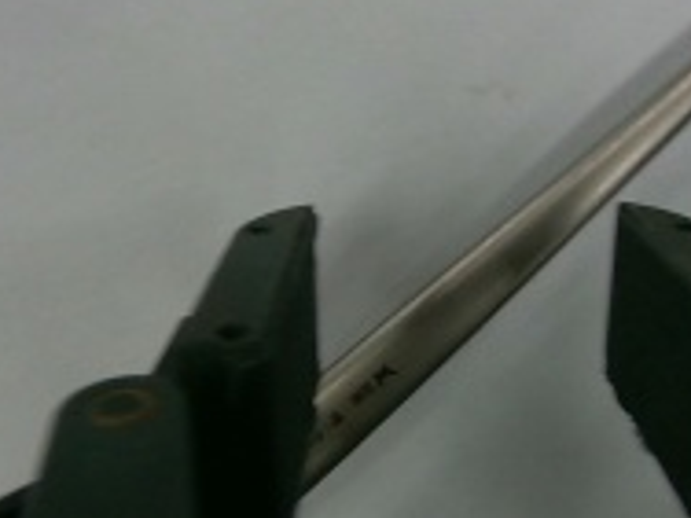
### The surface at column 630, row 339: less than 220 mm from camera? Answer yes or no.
Yes

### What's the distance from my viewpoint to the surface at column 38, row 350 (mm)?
The depth is 131 mm.

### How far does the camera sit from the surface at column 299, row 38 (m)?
0.119 m.

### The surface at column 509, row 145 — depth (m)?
Close to 0.122 m.

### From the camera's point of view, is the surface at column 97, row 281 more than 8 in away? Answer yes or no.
No

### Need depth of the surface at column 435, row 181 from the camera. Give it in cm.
It's about 12.3 cm away.

